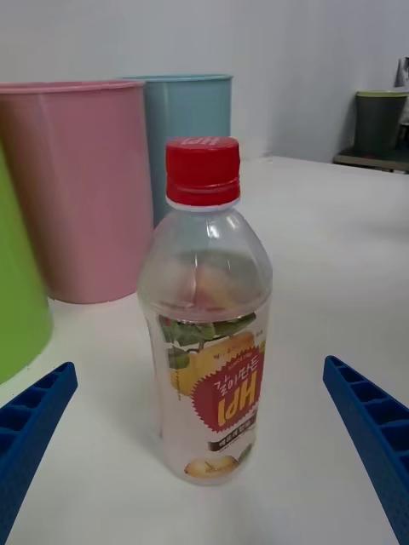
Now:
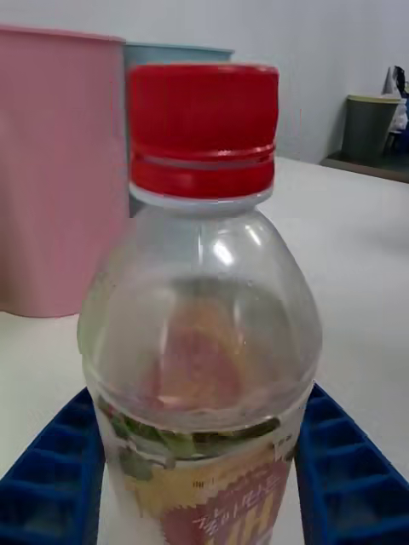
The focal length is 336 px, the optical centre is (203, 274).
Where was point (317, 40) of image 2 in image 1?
[319, 45]
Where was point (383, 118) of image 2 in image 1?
[392, 112]
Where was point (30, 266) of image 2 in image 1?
[81, 261]
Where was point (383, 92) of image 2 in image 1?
[395, 84]
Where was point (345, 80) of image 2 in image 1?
[352, 78]
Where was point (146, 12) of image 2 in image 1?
[160, 45]
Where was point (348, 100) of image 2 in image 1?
[356, 97]
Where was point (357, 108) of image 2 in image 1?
[366, 104]
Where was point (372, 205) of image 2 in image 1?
[374, 197]
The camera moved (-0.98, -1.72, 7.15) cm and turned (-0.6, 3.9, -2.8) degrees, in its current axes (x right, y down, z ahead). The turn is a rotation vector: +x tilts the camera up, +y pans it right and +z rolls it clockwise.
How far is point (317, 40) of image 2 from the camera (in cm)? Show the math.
Same point in image 1: (319, 45)
Lens distortion: small
With the camera's turn undone = (319, 45) rotated by (0.6, -3.9, 2.8) degrees = (306, 50)
Parallax in x = 306 − 317 = -11 px
Pixels from centre = 306 − 203 = 103 px
Depth = (focal length × move right − pixels from centre × move ahead) ÷ parallax = (336 × (-0.98) − 103 × 7.15) ÷ (-11) = (-329.28 − 736.45) ÷ (-11) = -1065.73 ÷ (-11) = 96.9 cm
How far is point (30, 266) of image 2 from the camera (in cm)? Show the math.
Same point in image 1: (81, 261)
Lens distortion: small
With the camera's turn undone = (81, 261) rotated by (0.6, -3.9, 2.8) degrees = (55, 250)
Parallax in x = 55 − 30 = 25 px
Pixels from centre = 55 − 203 = -148 px
Depth = (focal length × move right − pixels from centre × move ahead) ÷ parallax = (336 × (-0.98) − (-148) × 7.15) ÷ 25 = (-329.28 − (-1058.2)) ÷ 25 = 728.92 ÷ 25 = 29.2 cm
